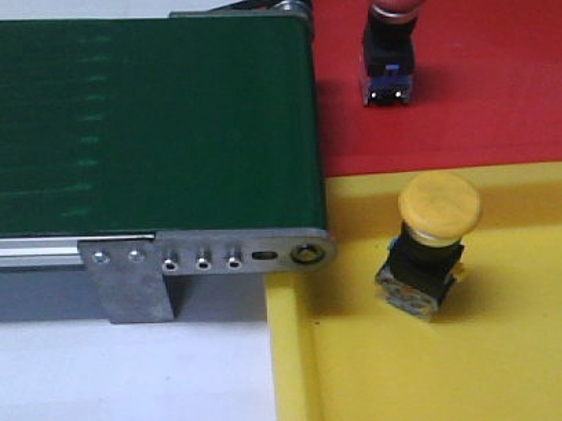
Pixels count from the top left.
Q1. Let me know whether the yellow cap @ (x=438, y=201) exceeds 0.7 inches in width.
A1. yep

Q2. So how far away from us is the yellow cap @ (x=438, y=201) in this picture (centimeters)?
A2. 30.3

